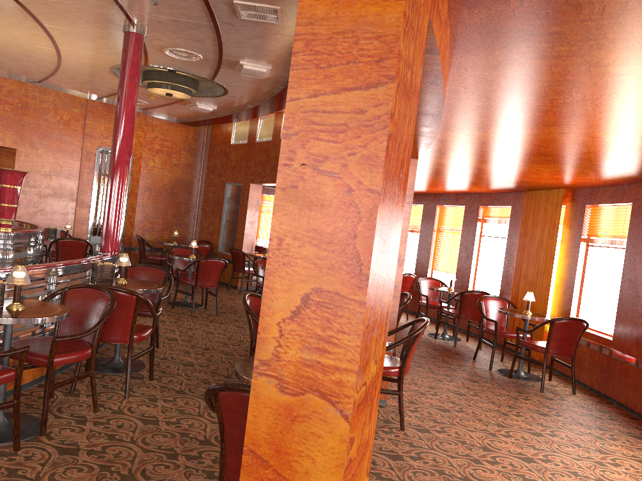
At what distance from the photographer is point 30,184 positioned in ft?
31.5

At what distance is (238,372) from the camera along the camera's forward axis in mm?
2526

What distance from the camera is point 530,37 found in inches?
87.8

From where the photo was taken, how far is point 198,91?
894 cm

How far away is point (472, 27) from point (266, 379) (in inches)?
62.7

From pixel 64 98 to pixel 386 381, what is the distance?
321 inches

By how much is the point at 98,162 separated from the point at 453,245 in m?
6.56

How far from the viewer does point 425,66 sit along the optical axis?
211 cm

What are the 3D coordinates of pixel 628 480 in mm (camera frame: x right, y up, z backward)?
(2039, -1588, -3737)

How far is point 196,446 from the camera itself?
340 cm

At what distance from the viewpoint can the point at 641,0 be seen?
71.0 inches

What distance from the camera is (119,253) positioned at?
5.99 metres

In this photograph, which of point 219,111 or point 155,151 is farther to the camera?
point 155,151

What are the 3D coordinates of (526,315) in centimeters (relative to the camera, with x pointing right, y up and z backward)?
(225, -83, -619)

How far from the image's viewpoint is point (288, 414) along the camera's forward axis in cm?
138

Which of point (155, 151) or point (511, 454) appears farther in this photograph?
point (155, 151)

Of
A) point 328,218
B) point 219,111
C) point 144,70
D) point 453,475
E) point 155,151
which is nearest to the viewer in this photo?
point 328,218

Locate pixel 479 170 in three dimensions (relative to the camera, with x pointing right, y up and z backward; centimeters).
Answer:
(177, 78, -636)

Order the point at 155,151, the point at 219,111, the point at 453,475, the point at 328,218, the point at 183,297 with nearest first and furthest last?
the point at 328,218
the point at 453,475
the point at 183,297
the point at 219,111
the point at 155,151

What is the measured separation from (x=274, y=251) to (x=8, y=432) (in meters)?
2.71

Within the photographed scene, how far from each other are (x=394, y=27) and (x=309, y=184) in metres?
0.41

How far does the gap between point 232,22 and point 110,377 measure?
11.0ft

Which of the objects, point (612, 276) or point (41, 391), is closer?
point (41, 391)
